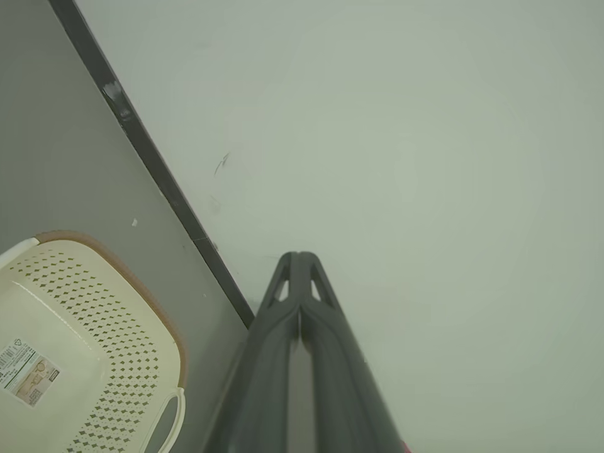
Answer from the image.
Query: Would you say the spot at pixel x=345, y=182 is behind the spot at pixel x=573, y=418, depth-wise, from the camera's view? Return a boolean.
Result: False
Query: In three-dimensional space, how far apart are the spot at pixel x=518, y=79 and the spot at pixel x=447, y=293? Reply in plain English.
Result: Just about 45 cm.
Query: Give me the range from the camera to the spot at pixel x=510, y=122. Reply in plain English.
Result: Estimated at 49 cm.
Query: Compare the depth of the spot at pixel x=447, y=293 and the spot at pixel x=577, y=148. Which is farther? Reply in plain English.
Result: the spot at pixel x=447, y=293
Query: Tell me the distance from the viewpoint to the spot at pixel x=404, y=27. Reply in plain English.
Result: Approximately 45 cm.
